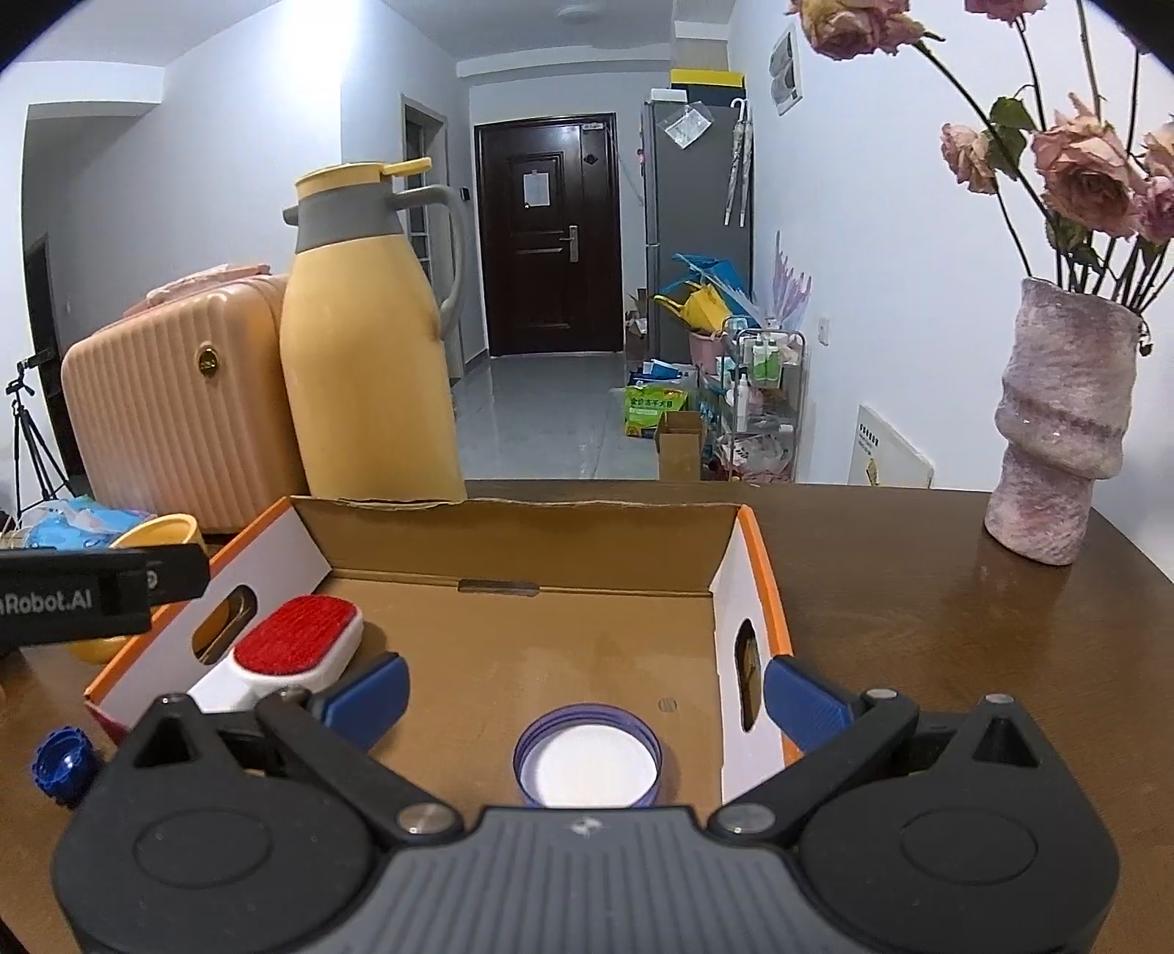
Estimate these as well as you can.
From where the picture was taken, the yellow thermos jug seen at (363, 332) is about 359 millimetres away.
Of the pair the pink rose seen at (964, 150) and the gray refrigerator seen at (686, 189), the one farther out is the gray refrigerator.
